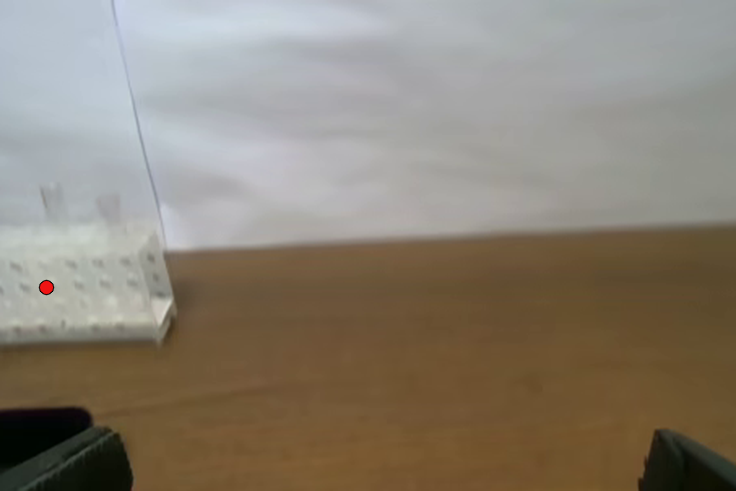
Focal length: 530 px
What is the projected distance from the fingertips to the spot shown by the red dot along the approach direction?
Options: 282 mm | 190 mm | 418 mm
282 mm
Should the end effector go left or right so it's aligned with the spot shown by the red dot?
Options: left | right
left
